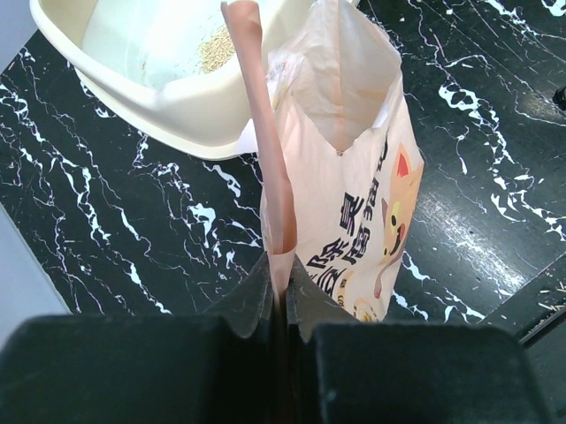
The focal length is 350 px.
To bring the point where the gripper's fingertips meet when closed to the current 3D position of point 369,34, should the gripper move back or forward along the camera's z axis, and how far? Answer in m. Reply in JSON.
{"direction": "forward", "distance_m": 0.024}

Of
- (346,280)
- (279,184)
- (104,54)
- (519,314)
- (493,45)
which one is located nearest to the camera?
(279,184)

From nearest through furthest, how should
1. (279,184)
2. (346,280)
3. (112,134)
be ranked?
(279,184) < (346,280) < (112,134)

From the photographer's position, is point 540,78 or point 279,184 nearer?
point 279,184

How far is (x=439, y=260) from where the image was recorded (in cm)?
35.8

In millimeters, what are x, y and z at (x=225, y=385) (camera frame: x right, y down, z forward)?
(-7, 20, 41)

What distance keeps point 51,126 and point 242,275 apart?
1.215ft

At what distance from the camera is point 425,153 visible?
0.369m

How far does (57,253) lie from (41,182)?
0.361 feet

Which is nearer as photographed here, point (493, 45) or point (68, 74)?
point (493, 45)

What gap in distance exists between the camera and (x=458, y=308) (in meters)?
0.350

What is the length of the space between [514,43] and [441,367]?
438 millimetres

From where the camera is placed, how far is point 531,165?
1.123 feet

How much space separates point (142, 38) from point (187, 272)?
1.047ft

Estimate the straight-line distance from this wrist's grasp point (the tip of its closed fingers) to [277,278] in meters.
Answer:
0.040

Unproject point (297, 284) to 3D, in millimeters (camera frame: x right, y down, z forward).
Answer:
(4, 21, 104)

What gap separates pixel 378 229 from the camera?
22.0 cm

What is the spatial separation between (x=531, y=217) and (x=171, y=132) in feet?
1.198

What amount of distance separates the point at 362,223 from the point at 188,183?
300 mm

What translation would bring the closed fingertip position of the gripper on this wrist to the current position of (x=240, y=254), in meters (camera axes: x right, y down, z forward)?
(-0.050, 0.028, 0.265)

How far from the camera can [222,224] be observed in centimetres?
42.4

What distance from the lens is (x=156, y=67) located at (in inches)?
18.17

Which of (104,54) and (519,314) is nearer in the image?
(519,314)

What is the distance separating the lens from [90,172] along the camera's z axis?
48.1 centimetres

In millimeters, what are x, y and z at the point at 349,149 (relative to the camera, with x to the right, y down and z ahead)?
(31, -31, 165)

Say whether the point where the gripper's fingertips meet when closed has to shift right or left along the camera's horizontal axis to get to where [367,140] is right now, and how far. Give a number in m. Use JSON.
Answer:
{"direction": "right", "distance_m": 0.044}

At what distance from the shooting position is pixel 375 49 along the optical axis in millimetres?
176
